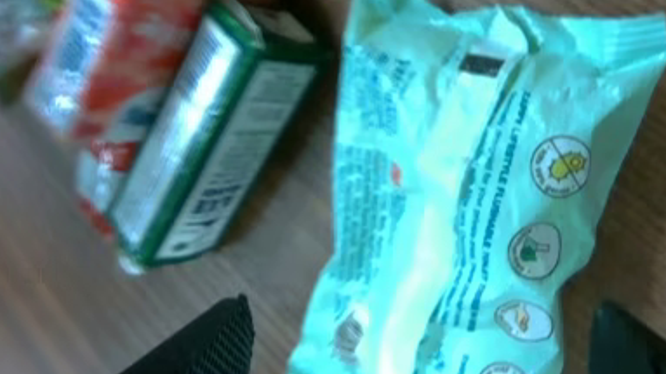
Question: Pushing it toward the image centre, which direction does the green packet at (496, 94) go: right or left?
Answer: Left.

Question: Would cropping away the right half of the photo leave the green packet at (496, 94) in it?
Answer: No.

